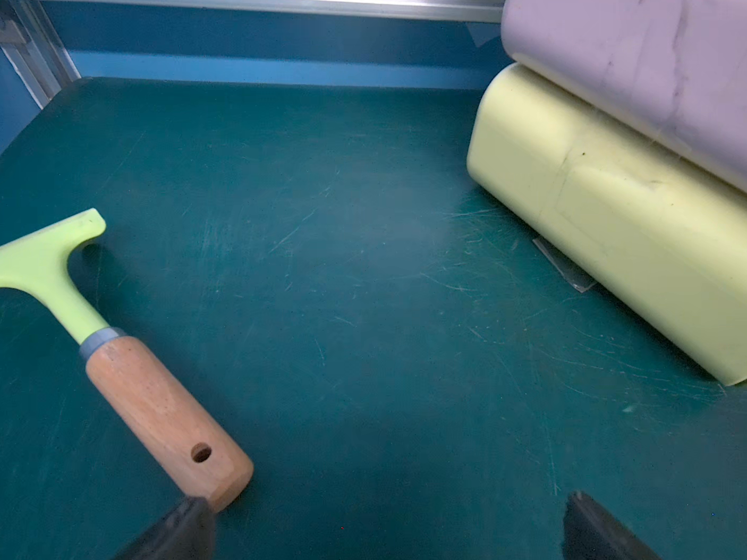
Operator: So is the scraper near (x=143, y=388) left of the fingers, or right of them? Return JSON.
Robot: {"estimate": "left"}
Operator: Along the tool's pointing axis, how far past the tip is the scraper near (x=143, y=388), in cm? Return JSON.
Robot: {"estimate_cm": 4.6}
